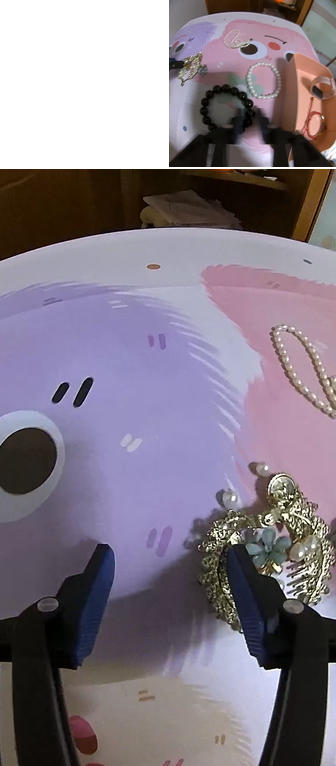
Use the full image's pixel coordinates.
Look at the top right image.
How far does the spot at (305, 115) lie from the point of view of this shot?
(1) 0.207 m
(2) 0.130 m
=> (2)
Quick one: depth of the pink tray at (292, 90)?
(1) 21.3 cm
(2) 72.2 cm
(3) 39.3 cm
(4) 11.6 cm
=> (4)
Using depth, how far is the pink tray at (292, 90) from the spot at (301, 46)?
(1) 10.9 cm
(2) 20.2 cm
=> (2)
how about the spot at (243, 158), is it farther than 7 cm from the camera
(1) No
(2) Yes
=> (2)
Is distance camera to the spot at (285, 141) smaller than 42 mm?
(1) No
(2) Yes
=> (1)
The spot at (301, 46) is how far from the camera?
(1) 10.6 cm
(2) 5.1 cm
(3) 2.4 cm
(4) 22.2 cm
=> (4)
